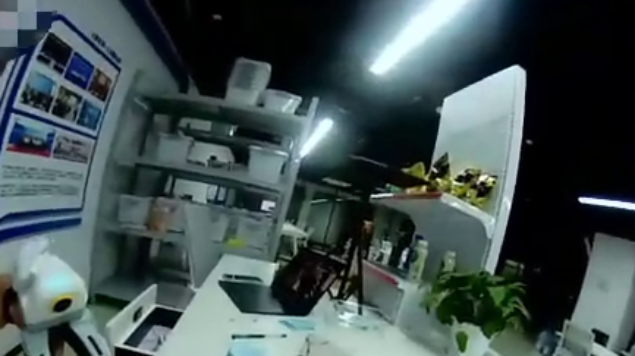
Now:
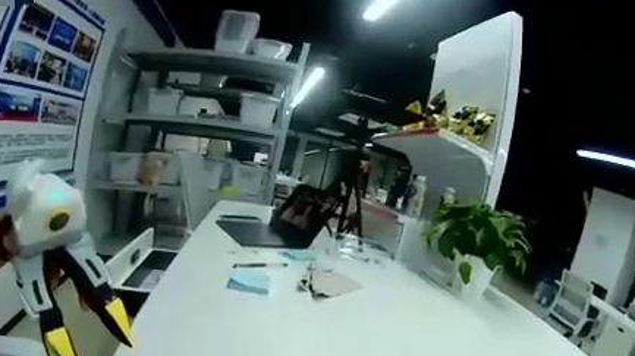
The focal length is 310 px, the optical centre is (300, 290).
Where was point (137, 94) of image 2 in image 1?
[149, 136]
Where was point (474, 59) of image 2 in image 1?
[478, 119]
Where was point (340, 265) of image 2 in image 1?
[338, 336]
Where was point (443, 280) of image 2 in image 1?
[440, 345]
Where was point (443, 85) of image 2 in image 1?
[447, 148]
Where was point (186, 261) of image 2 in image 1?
[188, 328]
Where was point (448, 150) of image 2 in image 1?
[450, 213]
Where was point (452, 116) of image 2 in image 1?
[455, 179]
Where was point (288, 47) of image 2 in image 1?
[297, 100]
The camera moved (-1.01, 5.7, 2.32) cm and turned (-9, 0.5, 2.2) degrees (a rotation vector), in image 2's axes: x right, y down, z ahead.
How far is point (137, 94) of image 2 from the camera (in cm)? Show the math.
Same point in image 1: (149, 136)
Lens distortion: too large to triangulate
Estimated depth ≈ 230.7 cm
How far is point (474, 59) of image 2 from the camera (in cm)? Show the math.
Same point in image 1: (478, 119)
Lens distortion: too large to triangulate
Estimated depth ≈ 105.3 cm
